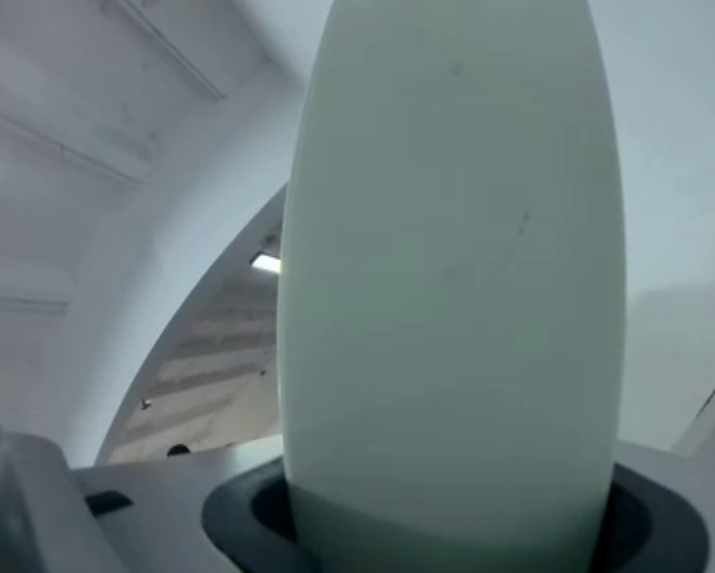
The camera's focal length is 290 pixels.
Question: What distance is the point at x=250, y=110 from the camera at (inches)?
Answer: The camera is 72.0 inches from the point at x=250, y=110.

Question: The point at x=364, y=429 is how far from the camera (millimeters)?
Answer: That's 71 millimeters.

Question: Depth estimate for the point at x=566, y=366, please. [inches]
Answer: The camera is 2.2 inches from the point at x=566, y=366.

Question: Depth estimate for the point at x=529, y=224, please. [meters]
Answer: Roughly 0.060 meters.

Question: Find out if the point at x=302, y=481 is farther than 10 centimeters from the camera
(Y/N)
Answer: N

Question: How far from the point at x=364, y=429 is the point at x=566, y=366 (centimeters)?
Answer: Roughly 5.4 centimeters in a straight line.

